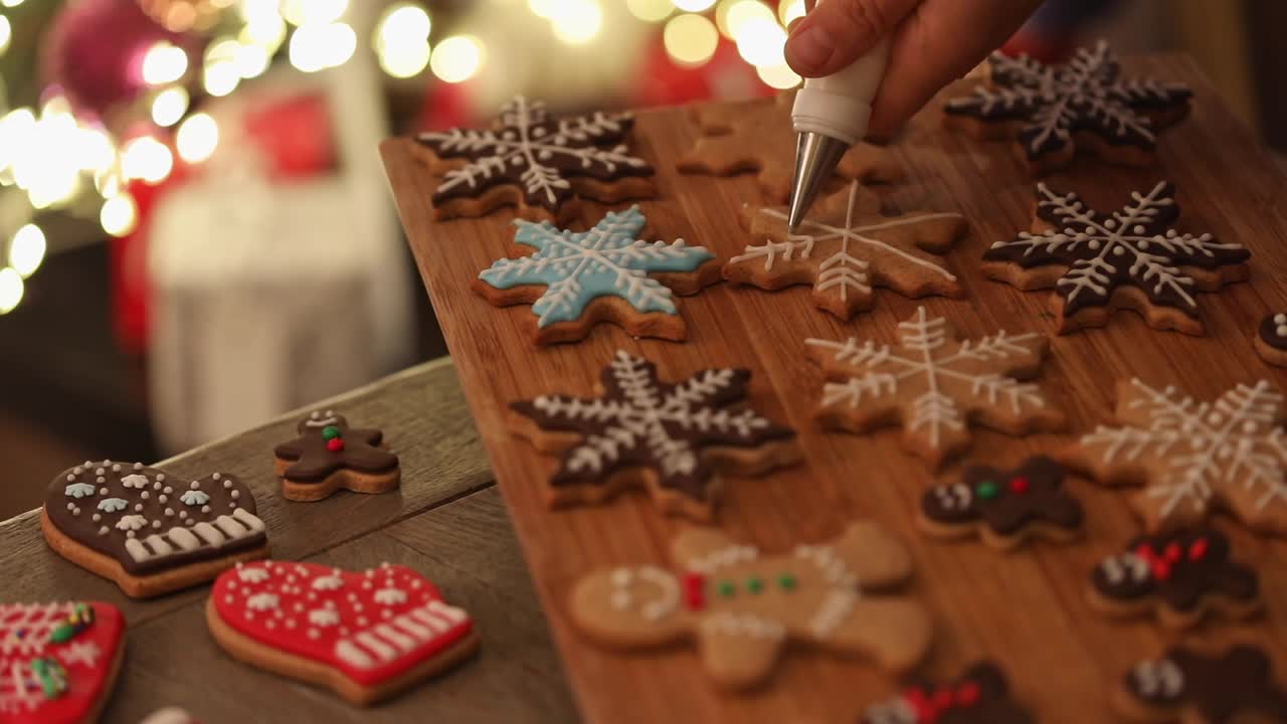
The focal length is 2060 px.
Measured in 3D, the distance from the gingerbread cookie at (761, 601) to the red mitten cookie at (340, 624) is 14.0 cm.
The object referred to as the gingerbread cookie at (761, 601) is roughly 10.1 cm long.
